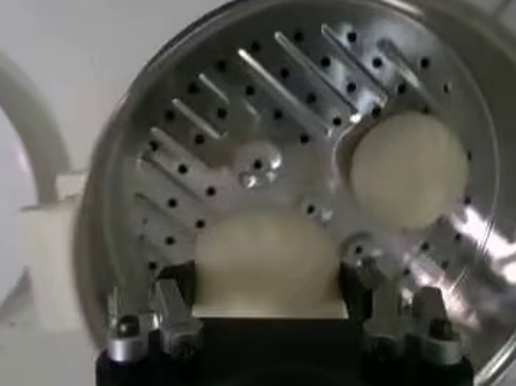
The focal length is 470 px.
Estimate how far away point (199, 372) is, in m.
0.13
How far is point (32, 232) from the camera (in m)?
0.26
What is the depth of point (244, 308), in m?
0.22
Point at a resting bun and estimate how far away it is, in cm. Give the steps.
Position in the image: (410, 170)
Edge pixels: (369, 211), (451, 130)
Span in the image = √((451 − 369)² + (211 − 130)²) = 115 px
Physical span ≈ 7.3 cm
Distance = focal length × physical span ÷ span in the image = 470 × 7.3 ÷ 115 = 29.8 cm
